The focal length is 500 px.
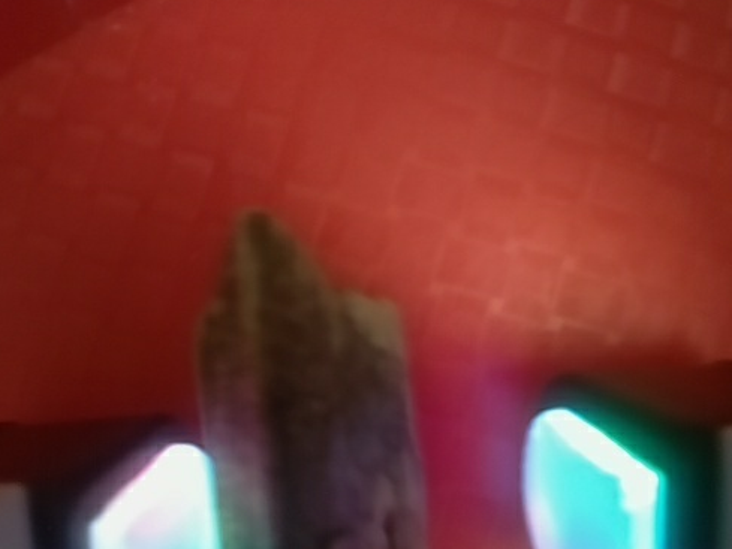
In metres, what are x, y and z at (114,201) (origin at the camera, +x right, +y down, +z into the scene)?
(-0.037, -0.011, 0.072)

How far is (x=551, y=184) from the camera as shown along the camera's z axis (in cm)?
7.3

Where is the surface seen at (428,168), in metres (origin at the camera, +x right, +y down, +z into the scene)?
(0.009, -0.016, 0.073)

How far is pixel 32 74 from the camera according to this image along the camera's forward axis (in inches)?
2.88

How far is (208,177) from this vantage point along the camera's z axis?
0.07m

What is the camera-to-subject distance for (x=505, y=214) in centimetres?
7.3

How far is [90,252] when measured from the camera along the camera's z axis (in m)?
0.07

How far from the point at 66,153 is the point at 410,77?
0.175 ft

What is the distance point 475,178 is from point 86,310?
2.39 inches

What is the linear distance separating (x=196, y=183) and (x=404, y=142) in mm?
31

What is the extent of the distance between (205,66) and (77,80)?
0.02 metres

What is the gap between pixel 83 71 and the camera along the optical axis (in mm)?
73

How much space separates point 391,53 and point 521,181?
28 millimetres

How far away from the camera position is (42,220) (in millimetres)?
72

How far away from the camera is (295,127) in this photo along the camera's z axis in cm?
7.3

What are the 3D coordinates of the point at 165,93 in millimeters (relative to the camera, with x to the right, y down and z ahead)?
(-30, -27, 73)

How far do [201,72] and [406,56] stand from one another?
3.1cm

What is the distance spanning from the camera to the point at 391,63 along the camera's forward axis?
0.07 metres
